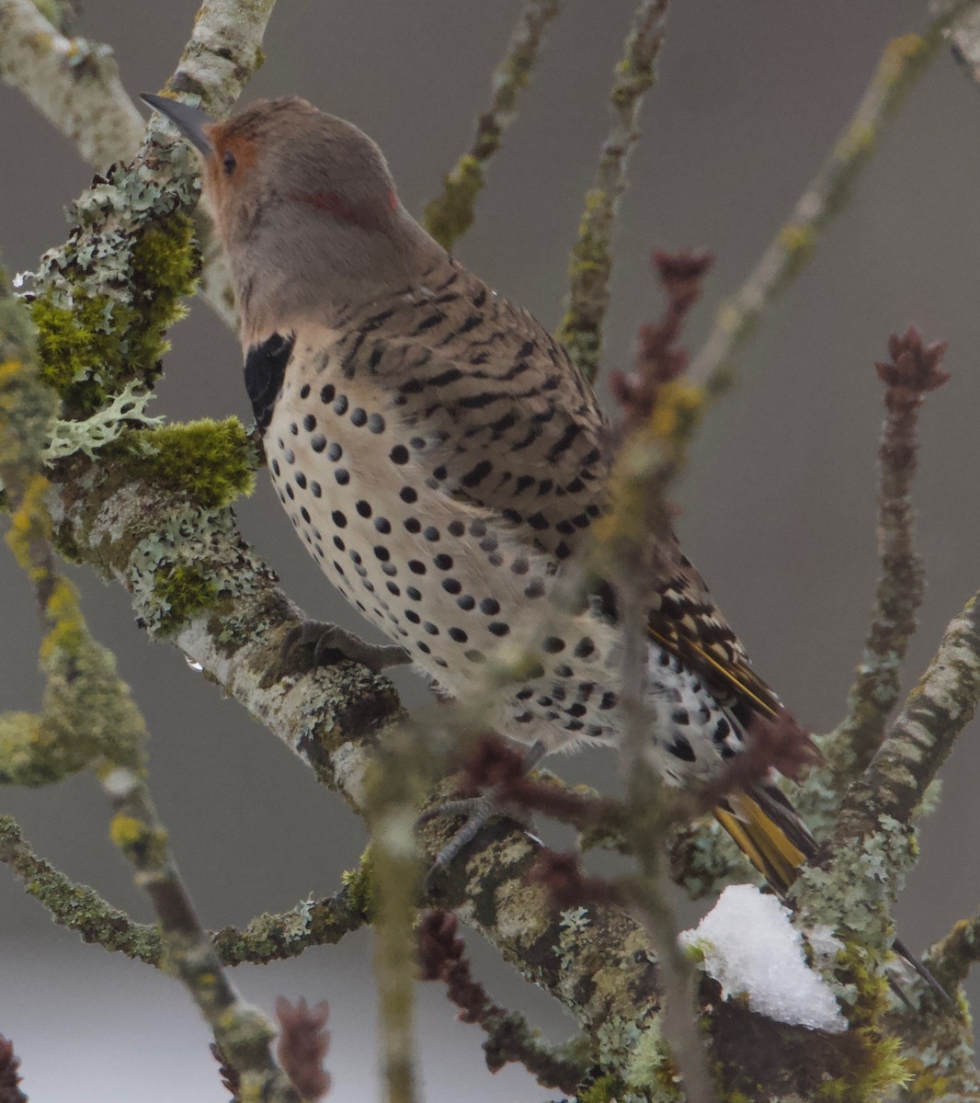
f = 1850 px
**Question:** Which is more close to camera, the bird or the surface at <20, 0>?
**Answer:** the bird

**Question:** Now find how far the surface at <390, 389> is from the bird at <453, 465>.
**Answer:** 2.5 centimetres

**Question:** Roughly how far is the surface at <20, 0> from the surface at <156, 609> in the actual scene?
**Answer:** 20.7 centimetres

